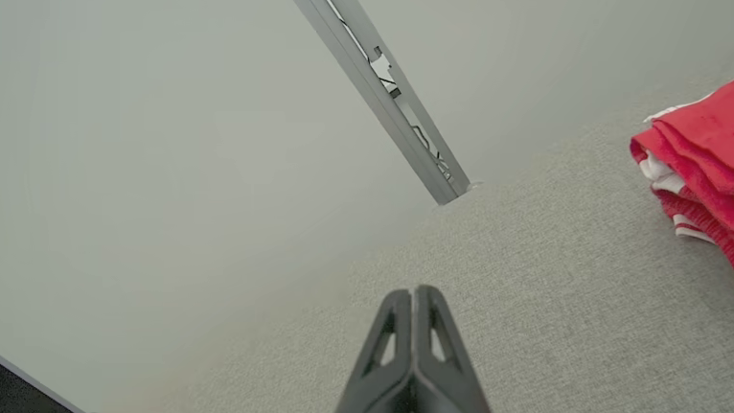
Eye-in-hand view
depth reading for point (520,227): 356 mm
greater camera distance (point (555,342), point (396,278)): point (396,278)
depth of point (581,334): 238 mm
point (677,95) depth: 389 mm
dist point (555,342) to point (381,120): 563 mm
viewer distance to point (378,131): 769 mm
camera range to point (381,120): 761 mm
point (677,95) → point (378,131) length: 453 mm
